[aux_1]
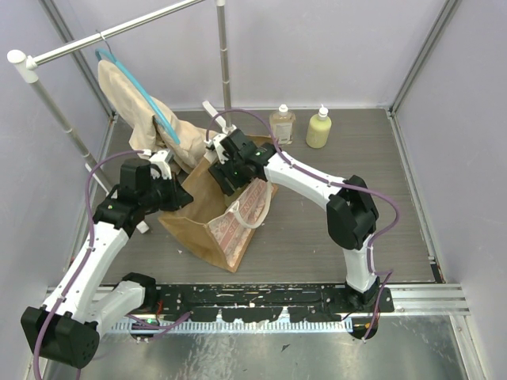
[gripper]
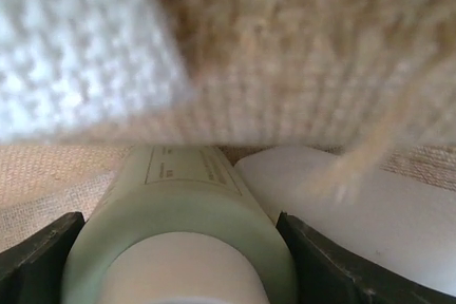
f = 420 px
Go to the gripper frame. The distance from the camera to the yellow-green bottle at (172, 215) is 0.113 m.
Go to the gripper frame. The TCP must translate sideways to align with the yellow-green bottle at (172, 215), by 0.002 m to the left.
